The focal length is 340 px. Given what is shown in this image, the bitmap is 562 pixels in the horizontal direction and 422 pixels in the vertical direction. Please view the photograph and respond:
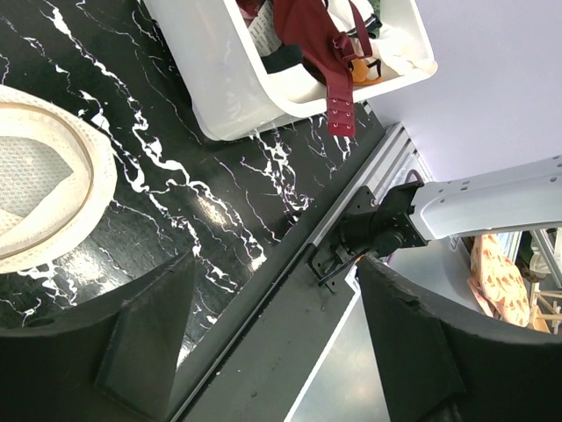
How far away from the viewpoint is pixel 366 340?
56.2 cm

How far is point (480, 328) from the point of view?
0.069m

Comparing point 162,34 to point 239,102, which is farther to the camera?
point 162,34

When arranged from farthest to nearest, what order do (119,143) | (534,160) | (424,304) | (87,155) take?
(534,160) > (119,143) > (87,155) > (424,304)

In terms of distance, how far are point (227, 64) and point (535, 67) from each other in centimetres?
51.8

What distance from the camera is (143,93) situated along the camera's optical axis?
1.313 feet

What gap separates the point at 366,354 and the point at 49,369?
56.8cm

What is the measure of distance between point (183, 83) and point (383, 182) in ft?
1.340

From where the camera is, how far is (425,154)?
755 mm

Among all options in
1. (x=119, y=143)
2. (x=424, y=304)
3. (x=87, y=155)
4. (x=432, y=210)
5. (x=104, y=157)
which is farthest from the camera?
(x=432, y=210)

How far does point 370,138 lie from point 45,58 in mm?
526

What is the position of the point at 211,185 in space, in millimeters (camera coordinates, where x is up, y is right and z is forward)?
(37, -91, 437)

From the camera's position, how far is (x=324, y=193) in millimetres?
563

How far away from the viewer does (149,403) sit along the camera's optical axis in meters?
0.101

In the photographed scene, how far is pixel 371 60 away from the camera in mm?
417

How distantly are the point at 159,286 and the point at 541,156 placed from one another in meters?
0.742

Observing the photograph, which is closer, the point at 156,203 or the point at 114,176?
the point at 114,176

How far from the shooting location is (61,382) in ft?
0.205

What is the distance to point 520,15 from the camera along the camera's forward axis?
51.4 cm

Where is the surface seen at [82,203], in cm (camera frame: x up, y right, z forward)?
(0.9, -16.2, 27.6)

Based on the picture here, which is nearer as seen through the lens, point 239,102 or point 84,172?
point 84,172

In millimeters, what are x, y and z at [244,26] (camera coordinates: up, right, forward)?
(159, -32, 289)
